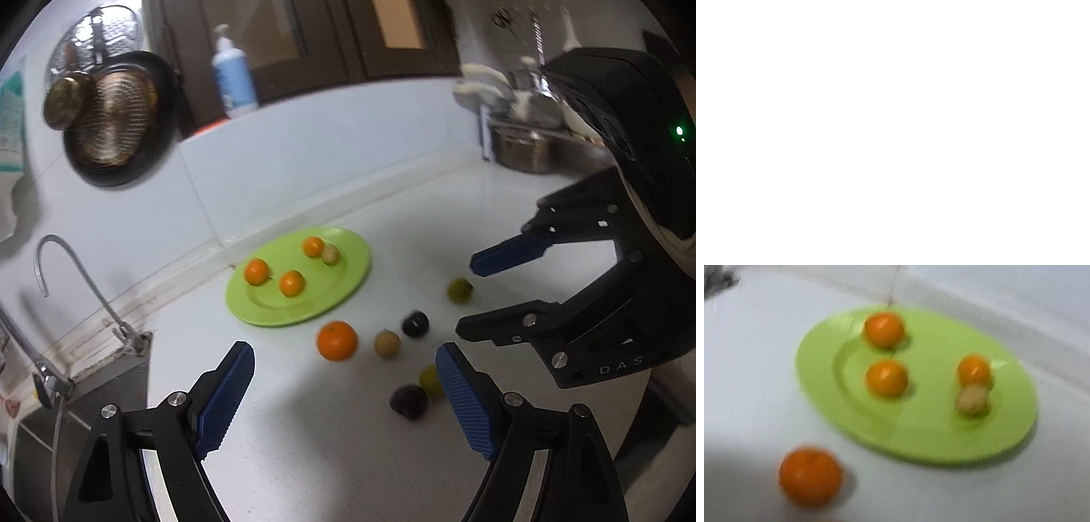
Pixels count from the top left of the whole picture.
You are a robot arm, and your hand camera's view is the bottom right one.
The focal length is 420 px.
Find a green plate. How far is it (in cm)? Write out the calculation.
Position in the image: (1015, 416)
Opposite edges: (797, 348), (1035, 424)
Span in pixels = sqrt((1035 - 797)^2 + (424 - 348)^2) = 250 px
Real span: about 21.5 cm
Distance from the camera = focal length * real span / span in pixels = 420 * 21.5 / 250 = 36.1 cm
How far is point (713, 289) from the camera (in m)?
0.499
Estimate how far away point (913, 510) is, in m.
0.276
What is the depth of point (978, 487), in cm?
29.6
